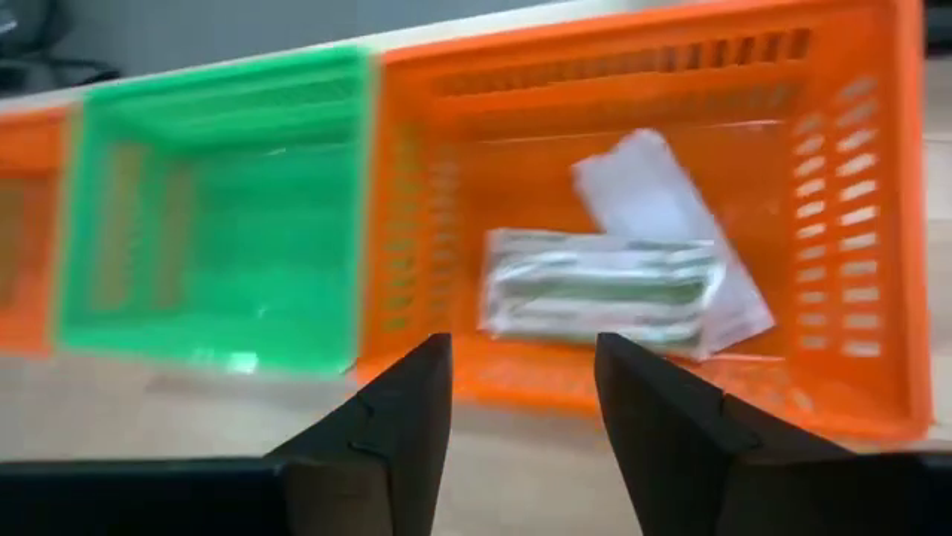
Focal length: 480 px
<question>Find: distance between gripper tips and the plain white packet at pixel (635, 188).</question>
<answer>95 millimeters</answer>
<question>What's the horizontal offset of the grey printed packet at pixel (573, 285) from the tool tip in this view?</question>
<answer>23 millimeters right</answer>
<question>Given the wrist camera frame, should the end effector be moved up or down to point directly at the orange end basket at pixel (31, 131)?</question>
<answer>up</answer>
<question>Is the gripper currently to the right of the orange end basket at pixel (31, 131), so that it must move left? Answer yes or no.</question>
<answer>yes</answer>
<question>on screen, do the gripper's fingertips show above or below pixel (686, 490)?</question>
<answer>above</answer>
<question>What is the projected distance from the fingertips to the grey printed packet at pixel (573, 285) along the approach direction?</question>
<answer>73 millimeters</answer>
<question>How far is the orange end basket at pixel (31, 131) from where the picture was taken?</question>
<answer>243 millimeters</answer>
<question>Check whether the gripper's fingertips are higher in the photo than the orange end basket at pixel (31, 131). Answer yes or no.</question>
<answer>no</answer>
